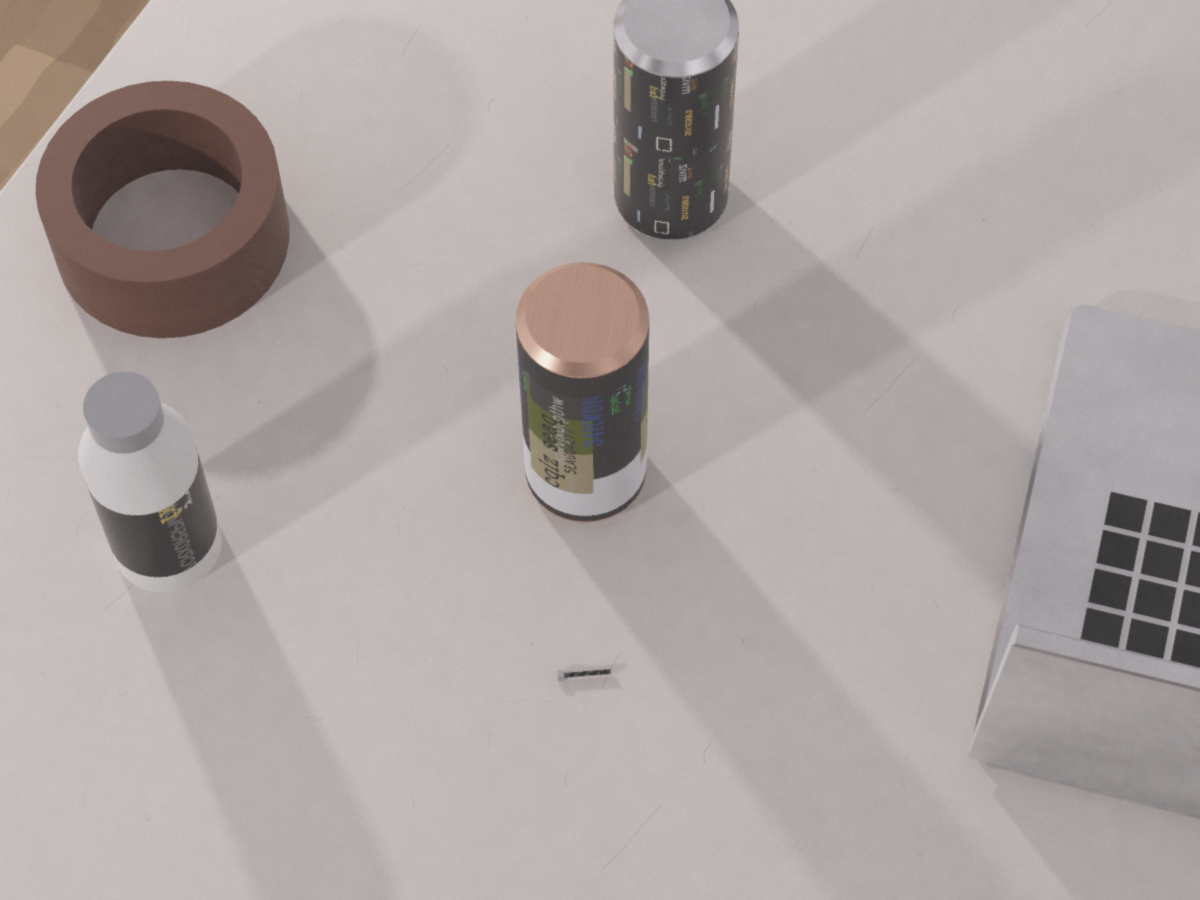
> Range to the can at 673,113?
(A) 2.3 meters
(B) 1.1 meters
(B)
> Give me the range from the camera to the spot at pixel 500,293.
(A) 2.0 meters
(B) 1.2 meters
(B)
> I'd like the distance from the camera to the bolt at 597,672.
(A) 2.3 meters
(B) 0.3 meters
(C) 0.5 meters
(D) 1.1 meters
(D)
> Tell me the distance from the camera to the spot at pixel 255,25.
(A) 0.6 meters
(B) 1.3 meters
(B)
> Could you check if the spot at pixel 1074,582 is closer to the camera than 0.5 meters?
(A) No
(B) Yes
(A)
